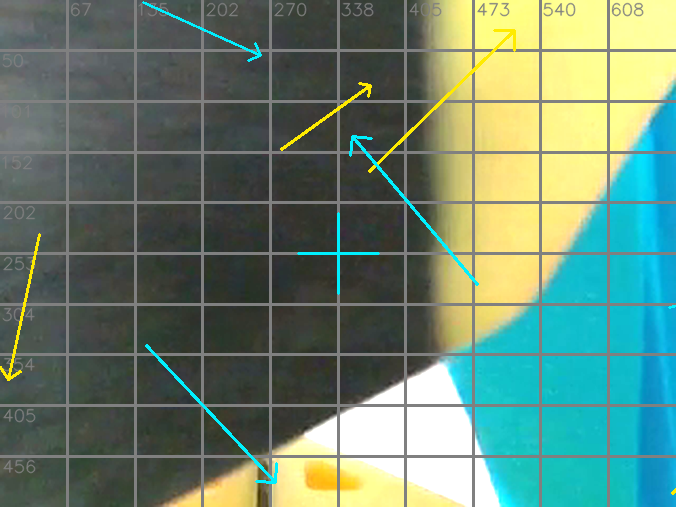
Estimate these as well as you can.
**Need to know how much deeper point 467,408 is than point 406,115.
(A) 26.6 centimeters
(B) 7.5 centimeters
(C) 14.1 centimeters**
B

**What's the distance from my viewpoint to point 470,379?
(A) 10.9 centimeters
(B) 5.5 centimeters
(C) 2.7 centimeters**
A

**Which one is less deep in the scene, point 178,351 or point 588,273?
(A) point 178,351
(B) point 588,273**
A

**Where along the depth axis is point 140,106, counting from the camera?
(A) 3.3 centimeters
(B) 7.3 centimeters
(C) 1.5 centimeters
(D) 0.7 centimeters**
A

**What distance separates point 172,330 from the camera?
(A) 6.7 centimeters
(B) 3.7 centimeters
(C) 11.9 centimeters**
B

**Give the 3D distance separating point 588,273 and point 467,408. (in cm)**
2.6 centimeters

